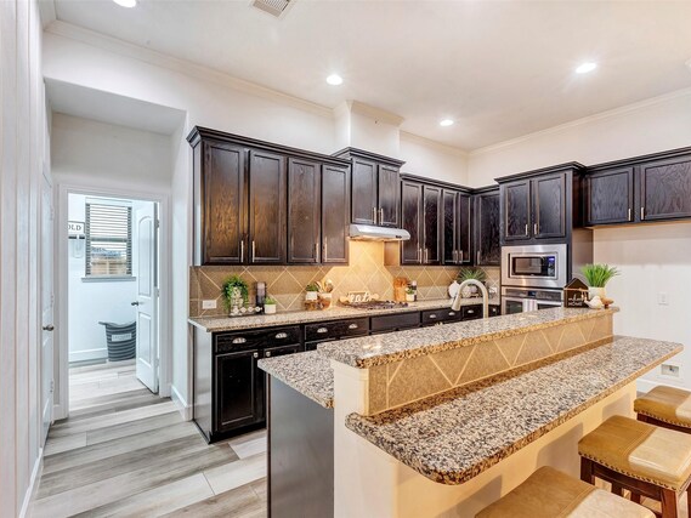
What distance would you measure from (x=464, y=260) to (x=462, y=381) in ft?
12.9

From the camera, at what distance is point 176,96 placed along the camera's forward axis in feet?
10.6

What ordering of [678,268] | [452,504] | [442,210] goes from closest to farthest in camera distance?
[452,504]
[678,268]
[442,210]

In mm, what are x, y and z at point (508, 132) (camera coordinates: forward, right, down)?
(4882, 2207, -1713)

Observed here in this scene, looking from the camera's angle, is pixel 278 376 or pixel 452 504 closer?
pixel 452 504

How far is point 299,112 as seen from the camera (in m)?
3.98

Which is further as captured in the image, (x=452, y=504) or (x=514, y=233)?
(x=514, y=233)

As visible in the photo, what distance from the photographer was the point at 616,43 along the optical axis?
9.56 feet

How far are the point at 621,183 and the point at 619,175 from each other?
94 millimetres

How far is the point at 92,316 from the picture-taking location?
525cm

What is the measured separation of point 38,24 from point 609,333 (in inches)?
169

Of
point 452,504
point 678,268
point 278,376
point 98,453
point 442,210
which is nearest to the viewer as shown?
point 452,504

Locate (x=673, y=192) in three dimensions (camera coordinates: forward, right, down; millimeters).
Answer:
(3556, 3236, -659)

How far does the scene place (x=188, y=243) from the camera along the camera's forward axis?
10.7ft

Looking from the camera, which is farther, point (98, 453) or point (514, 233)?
point (514, 233)

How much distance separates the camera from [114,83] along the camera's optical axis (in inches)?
116

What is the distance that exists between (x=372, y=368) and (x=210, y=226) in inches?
93.9

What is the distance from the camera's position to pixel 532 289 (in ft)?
14.2

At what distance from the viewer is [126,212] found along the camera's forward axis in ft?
18.3

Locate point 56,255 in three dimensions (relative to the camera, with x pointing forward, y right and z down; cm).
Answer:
(332, -267, -3)

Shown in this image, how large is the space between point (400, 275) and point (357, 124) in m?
2.04

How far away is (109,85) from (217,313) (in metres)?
2.12

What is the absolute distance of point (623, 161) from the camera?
12.7 feet
